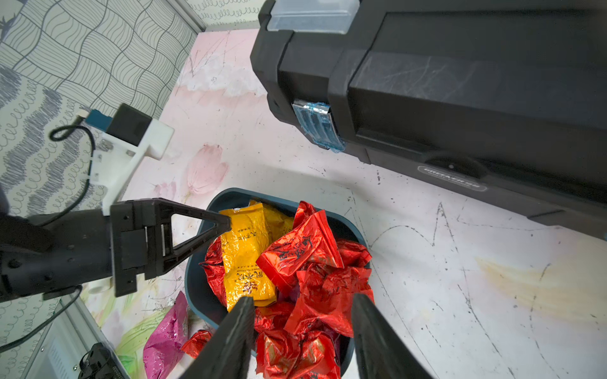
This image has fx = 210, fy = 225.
### How far in front of the end effector tip, along its axis, is the red tea bag at x=308, y=245?
(A) 2 inches
(B) 8 inches
(C) 4 inches
(C) 4 inches

### Is the gripper's aim off the red tea bag at x=308, y=245 by no more than 1 inch?
(A) Yes
(B) No
(B) No

